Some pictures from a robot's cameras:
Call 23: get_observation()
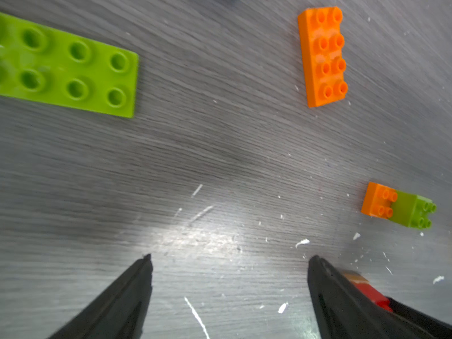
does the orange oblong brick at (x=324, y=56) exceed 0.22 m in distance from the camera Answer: No.
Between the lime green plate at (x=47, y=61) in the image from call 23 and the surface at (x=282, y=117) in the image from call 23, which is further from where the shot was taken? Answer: The surface at (x=282, y=117) in the image from call 23.
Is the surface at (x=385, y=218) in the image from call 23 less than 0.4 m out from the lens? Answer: Yes.
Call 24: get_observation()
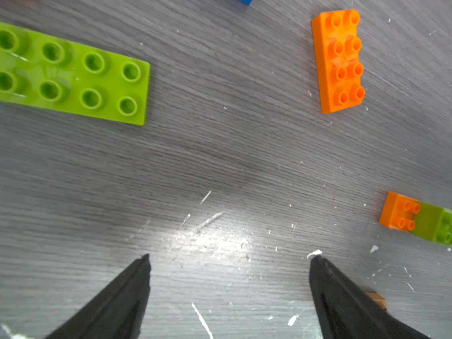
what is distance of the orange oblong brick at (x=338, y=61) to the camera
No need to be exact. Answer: Approximately 0.13 m.
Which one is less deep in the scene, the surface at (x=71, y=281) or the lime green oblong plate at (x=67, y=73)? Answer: The lime green oblong plate at (x=67, y=73).
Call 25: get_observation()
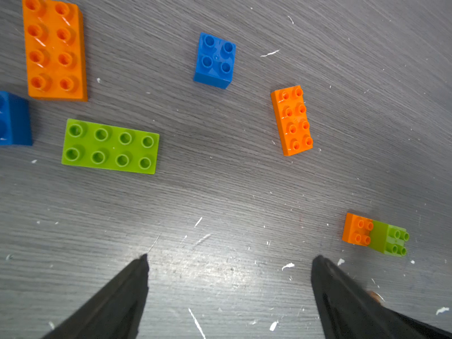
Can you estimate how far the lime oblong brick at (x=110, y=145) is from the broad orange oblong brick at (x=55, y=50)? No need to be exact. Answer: Approximately 0.07 m.
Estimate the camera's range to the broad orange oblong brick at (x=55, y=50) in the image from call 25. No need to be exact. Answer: Approximately 0.13 m.
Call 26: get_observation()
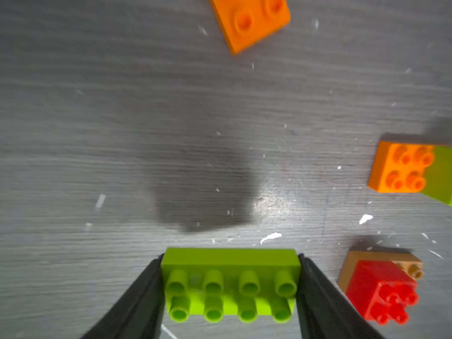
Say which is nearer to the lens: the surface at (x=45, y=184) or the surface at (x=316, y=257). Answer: The surface at (x=45, y=184).
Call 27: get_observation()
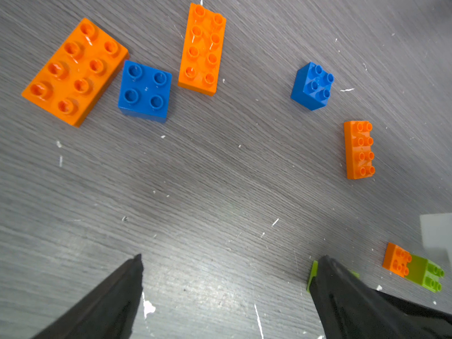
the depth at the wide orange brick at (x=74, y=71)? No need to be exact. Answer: Approximately 0.12 m.
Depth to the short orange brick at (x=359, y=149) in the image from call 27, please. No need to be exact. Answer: Approximately 0.22 m.
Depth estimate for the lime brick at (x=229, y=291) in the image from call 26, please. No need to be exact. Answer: Approximately 0.09 m.
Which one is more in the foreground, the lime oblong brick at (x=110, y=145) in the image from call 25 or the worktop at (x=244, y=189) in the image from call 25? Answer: The lime oblong brick.
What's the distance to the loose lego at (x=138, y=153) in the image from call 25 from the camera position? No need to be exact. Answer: Approximately 0.15 m.
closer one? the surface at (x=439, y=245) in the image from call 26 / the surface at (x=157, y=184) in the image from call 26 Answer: The surface at (x=157, y=184) in the image from call 26.
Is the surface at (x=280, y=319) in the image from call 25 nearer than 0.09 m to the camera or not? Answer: No.
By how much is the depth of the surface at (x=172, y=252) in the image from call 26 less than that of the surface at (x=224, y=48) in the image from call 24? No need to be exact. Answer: 0.03 m.
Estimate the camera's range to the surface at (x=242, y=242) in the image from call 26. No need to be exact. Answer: Approximately 0.13 m.
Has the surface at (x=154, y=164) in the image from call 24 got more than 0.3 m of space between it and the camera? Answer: No.
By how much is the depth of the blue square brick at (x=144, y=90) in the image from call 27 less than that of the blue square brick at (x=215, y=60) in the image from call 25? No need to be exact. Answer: 0.03 m.
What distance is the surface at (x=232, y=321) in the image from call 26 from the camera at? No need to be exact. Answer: Approximately 0.15 m.
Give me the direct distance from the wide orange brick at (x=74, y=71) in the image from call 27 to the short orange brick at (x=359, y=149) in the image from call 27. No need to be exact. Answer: Approximately 0.28 m.
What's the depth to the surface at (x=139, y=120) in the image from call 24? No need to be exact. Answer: Approximately 0.10 m.
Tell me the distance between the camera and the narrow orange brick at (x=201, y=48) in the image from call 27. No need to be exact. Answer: Approximately 0.15 m.
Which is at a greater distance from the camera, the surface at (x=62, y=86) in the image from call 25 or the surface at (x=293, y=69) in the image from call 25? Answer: The surface at (x=293, y=69) in the image from call 25.
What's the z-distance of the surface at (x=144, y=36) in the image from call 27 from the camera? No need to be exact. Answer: Approximately 0.15 m.
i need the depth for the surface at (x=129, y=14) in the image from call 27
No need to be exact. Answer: Approximately 0.14 m.
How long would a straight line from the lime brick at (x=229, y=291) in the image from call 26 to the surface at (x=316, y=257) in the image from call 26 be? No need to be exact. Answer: Approximately 0.09 m.
